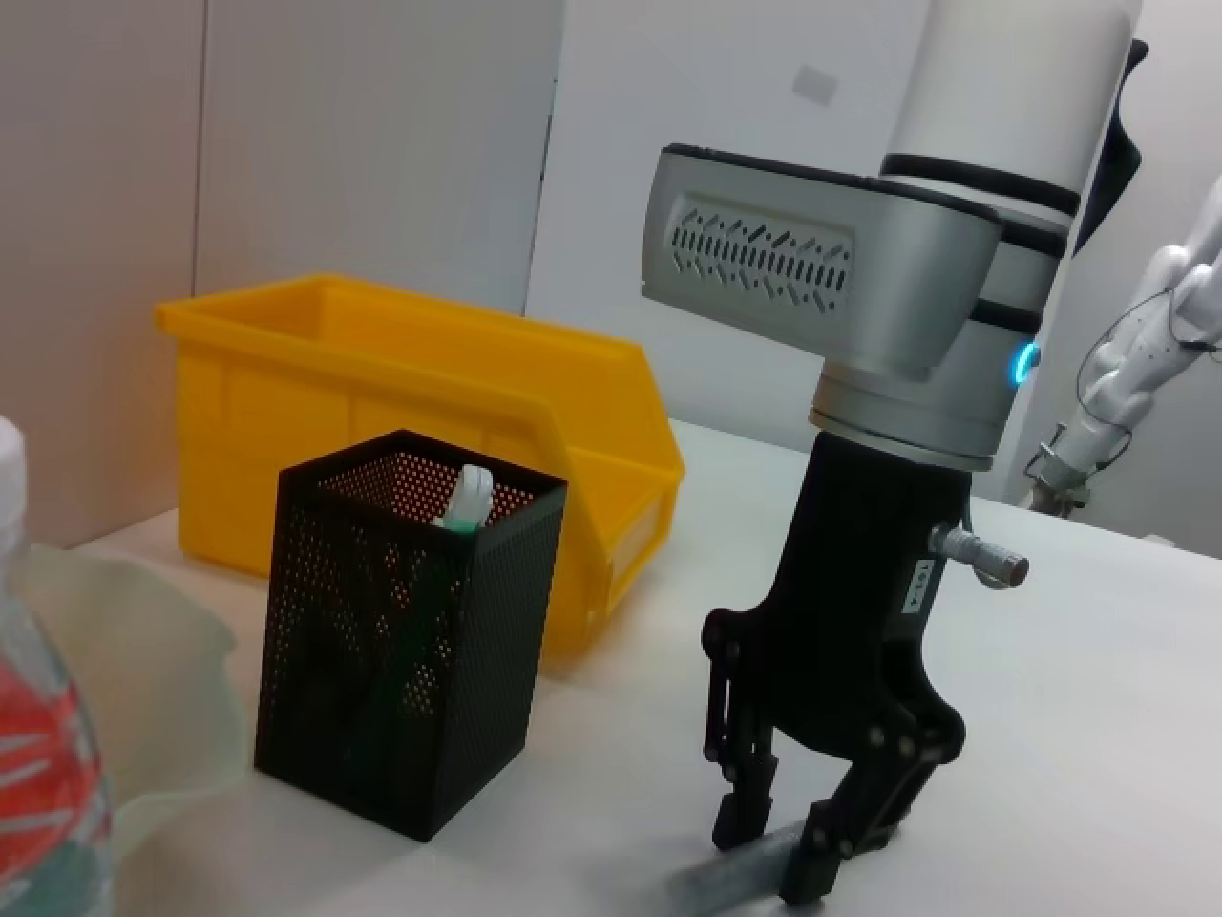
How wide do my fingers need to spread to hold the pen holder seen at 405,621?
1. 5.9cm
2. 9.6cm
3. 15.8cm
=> 2. 9.6cm
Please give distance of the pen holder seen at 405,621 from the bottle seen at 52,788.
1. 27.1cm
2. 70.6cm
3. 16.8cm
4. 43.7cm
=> 3. 16.8cm
